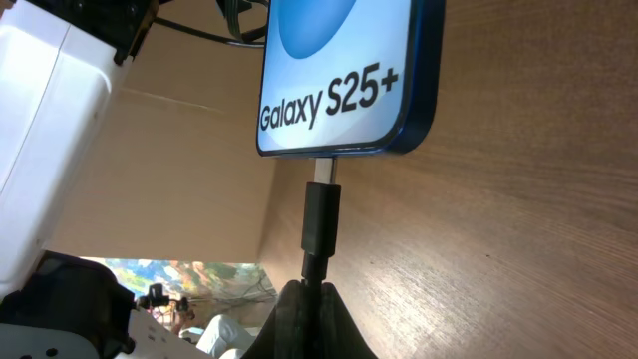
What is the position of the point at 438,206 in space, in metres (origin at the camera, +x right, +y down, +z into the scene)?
(0.140, 0.033, 0.370)

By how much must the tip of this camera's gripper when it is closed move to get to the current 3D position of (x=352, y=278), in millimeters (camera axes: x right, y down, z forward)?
(56, 120, 406)

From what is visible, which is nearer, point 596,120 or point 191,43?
point 596,120

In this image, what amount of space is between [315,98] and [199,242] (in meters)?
0.860

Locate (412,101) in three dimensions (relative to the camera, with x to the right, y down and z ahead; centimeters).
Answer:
(1.8, -1.4, 6.0)

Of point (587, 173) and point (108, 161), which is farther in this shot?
point (108, 161)

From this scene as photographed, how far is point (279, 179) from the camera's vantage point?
84.2 cm

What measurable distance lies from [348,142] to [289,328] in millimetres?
41

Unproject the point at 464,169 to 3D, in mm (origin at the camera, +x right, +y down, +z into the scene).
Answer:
(158, -10, 345)

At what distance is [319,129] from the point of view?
83 millimetres

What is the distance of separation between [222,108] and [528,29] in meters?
0.658

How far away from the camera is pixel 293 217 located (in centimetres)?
73.2

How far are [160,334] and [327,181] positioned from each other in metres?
0.297

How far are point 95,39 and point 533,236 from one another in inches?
13.78

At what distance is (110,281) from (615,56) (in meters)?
0.453

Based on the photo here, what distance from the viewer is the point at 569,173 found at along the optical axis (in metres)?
0.256

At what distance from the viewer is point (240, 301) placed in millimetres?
2684

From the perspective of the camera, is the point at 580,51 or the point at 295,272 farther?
the point at 295,272

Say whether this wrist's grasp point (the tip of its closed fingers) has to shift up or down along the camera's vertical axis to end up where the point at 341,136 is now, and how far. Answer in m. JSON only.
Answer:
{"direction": "up", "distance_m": 0.045}

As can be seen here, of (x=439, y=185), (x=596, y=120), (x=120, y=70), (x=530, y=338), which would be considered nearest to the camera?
(x=120, y=70)

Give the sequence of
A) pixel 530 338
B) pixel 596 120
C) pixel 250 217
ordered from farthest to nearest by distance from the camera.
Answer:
1. pixel 250 217
2. pixel 530 338
3. pixel 596 120

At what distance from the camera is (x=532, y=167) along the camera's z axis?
0.282 meters

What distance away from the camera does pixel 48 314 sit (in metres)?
0.219

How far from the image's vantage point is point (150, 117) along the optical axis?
74.2cm

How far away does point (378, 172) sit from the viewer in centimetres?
47.8

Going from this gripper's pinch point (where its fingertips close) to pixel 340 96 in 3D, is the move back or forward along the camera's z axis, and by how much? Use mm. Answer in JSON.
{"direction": "back", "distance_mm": 17}

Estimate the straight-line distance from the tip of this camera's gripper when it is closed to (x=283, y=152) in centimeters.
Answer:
4.4
